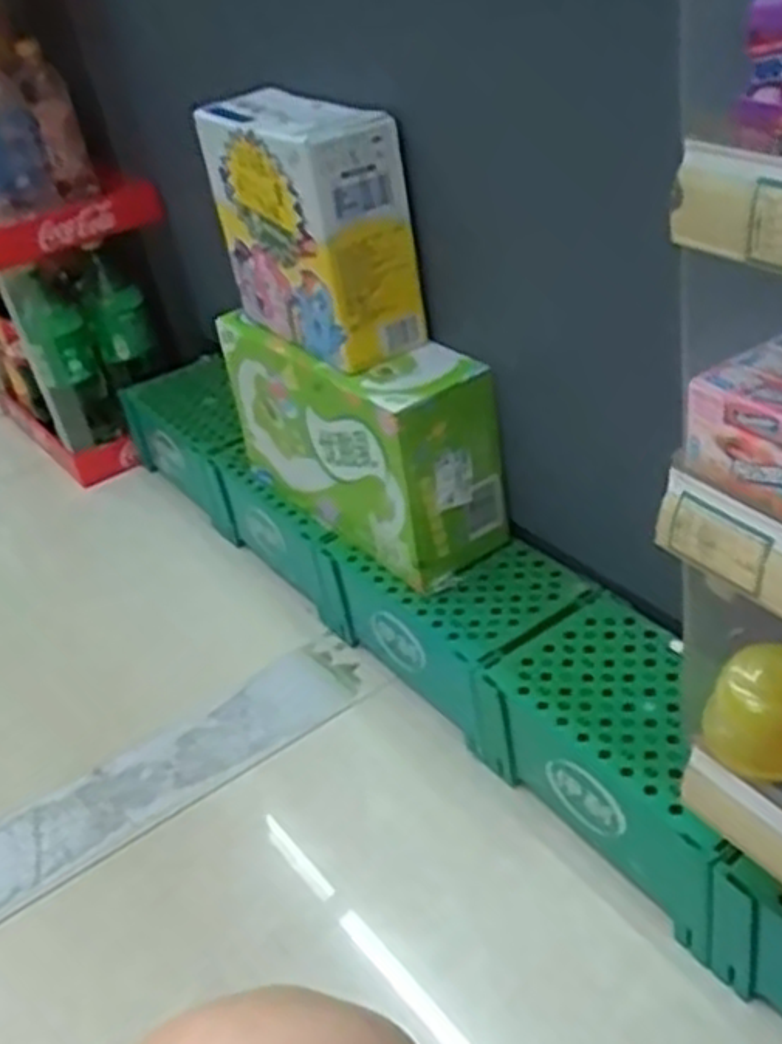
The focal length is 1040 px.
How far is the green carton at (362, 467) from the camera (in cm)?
109.9
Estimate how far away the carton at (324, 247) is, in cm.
100.9
